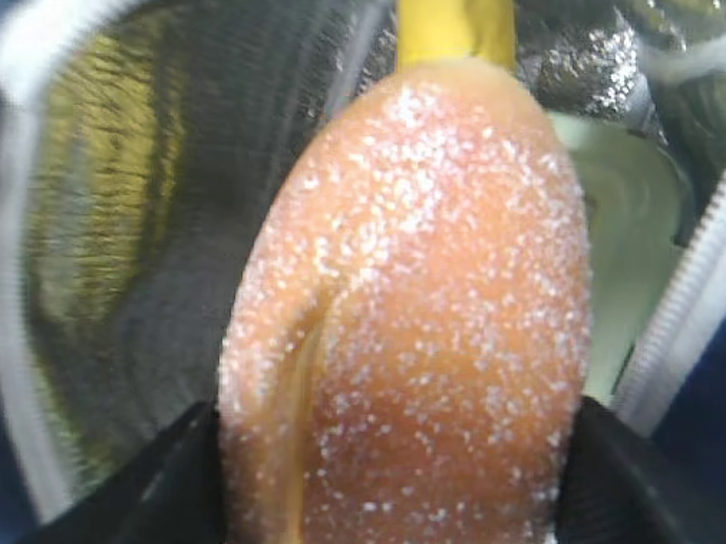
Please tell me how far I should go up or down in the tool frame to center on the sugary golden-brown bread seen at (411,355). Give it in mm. 27 mm up
